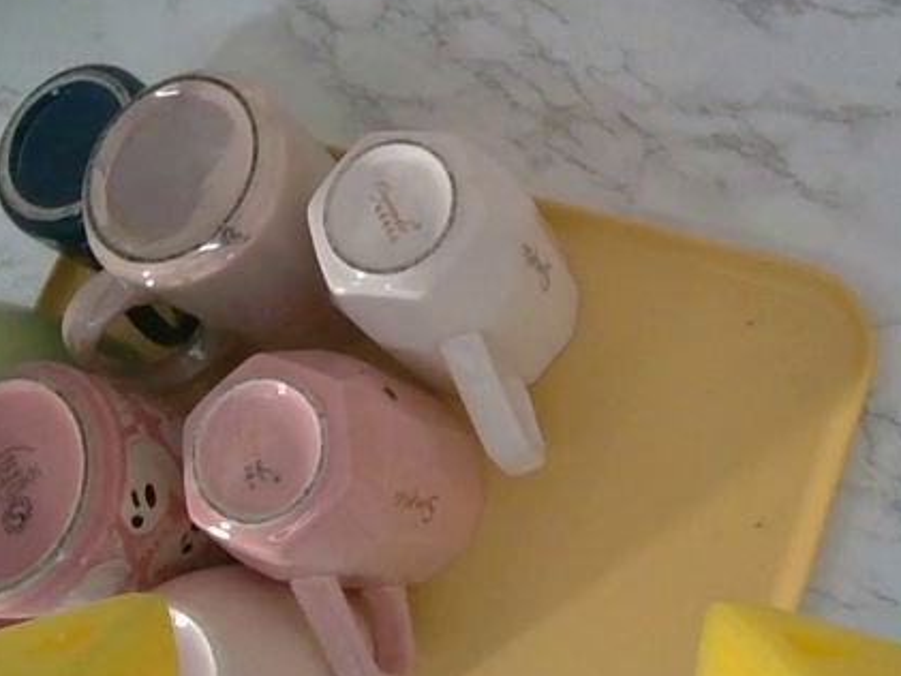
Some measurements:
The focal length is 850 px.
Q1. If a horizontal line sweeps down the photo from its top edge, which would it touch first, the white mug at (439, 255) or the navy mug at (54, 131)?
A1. The navy mug.

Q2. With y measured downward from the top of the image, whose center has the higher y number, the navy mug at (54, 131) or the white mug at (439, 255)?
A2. The white mug.

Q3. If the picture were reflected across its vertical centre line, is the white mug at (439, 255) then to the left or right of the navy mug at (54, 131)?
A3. Left.

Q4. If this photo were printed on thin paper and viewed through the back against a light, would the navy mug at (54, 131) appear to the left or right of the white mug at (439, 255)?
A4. Right.

